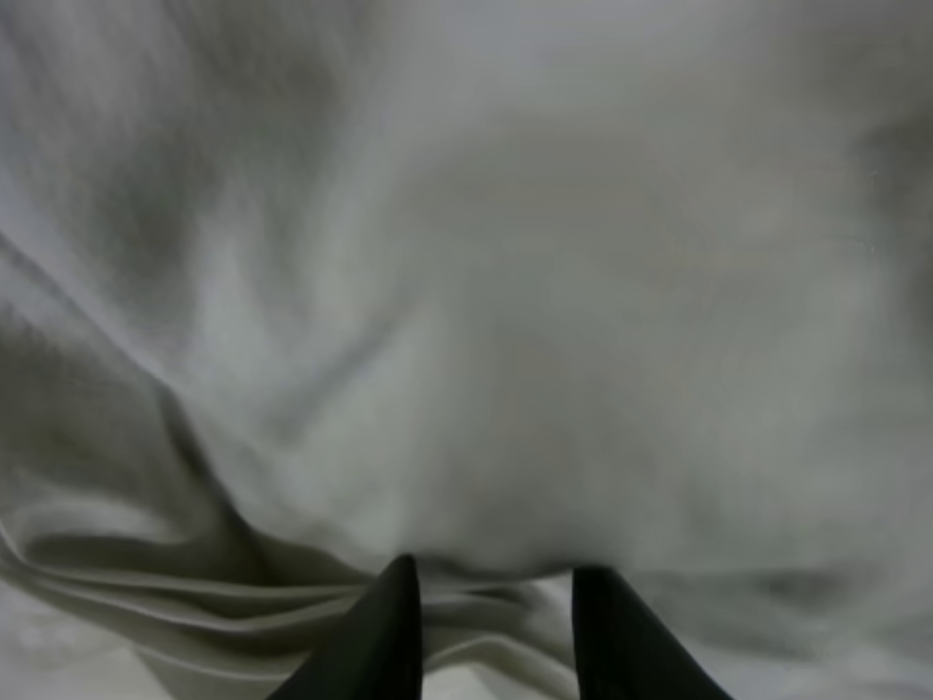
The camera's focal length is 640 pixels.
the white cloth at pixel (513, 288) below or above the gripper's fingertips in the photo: above
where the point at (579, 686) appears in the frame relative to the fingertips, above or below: below
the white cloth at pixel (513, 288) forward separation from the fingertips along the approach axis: 0.011 meters
